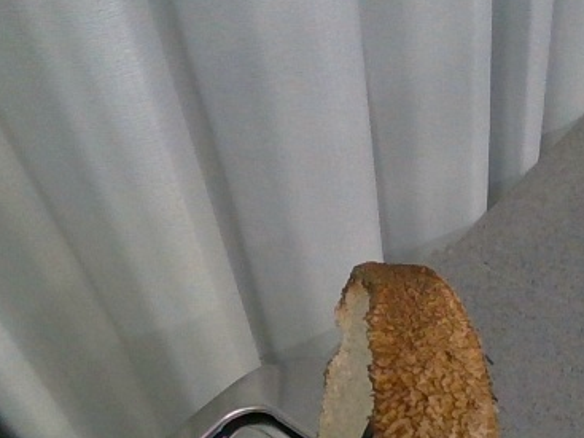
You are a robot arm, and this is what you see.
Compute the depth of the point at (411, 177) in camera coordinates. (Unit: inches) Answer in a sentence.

It's roughly 22.2 inches from the lens.

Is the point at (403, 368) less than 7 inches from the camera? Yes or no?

Yes

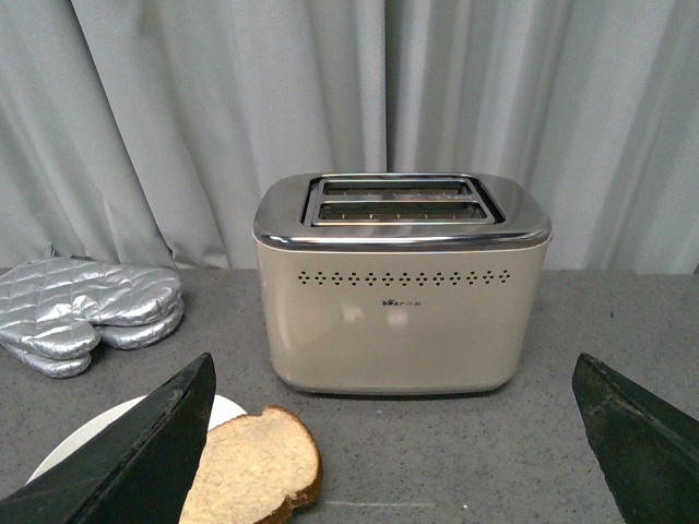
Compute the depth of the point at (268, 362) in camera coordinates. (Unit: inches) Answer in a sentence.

It's roughly 18.7 inches from the lens.

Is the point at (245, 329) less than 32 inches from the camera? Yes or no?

Yes

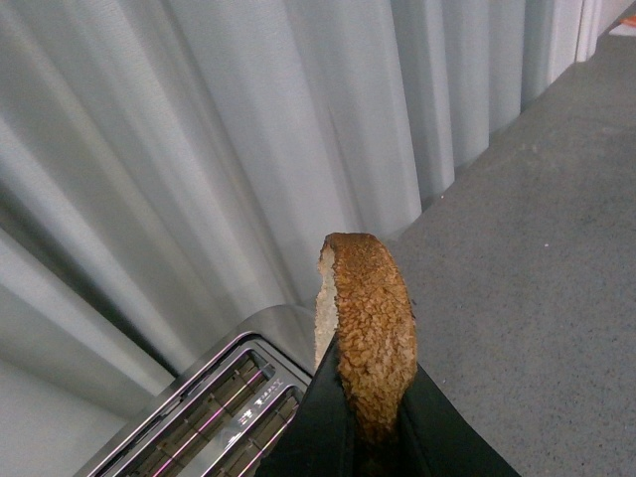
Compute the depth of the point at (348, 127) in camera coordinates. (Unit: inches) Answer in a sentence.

It's roughly 21.4 inches from the lens.

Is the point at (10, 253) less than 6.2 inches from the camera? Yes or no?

No

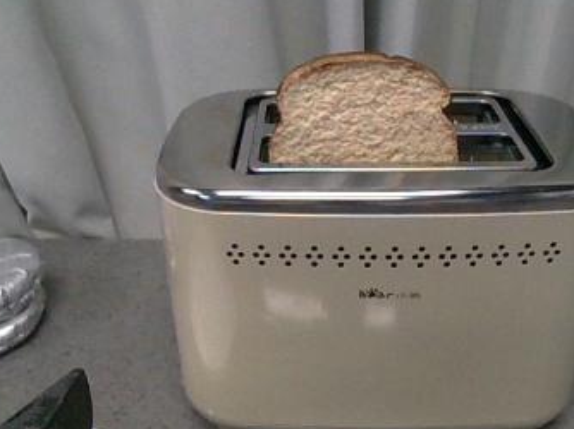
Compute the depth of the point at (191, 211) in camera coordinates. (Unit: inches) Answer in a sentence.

It's roughly 13.5 inches from the lens.

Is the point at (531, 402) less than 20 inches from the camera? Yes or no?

Yes

